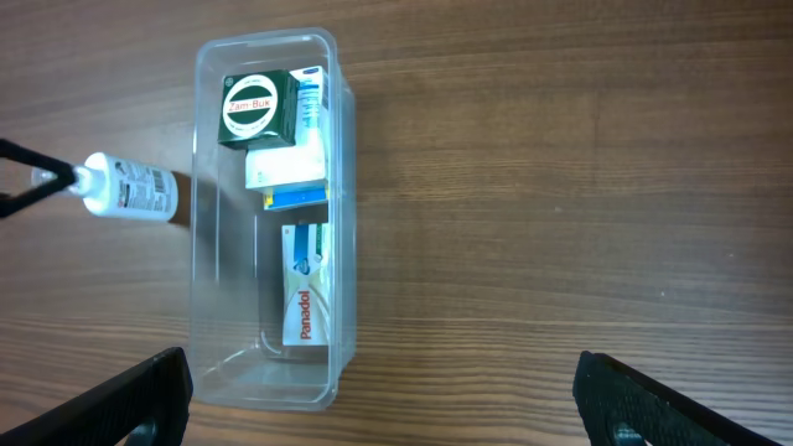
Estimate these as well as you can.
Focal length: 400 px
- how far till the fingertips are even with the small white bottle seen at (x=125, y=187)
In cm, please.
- approx. 29.3 centimeters
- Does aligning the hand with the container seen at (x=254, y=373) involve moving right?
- nope
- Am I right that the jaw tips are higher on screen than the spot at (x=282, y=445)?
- yep
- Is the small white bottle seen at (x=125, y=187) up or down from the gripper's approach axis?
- down
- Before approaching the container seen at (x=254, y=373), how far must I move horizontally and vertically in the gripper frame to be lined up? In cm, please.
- left: 13.5 centimeters, down: 22.4 centimeters
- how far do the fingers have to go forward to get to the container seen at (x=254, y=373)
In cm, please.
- approx. 21.9 centimeters
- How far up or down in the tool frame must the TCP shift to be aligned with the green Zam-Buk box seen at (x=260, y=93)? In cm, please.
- up: 2.9 centimeters
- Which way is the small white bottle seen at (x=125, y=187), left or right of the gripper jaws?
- left
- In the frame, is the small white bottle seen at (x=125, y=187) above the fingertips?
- yep
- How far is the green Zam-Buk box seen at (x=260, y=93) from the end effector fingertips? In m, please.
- approx. 0.309 meters
